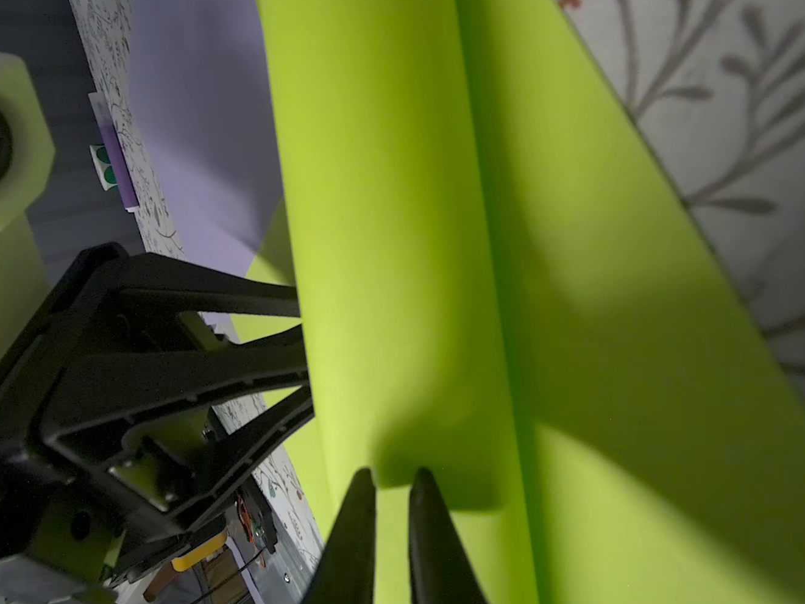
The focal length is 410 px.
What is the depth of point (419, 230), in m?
0.084
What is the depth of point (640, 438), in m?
0.079
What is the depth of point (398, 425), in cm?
8.8
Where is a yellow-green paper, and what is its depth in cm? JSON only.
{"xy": [537, 349], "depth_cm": 9.2}
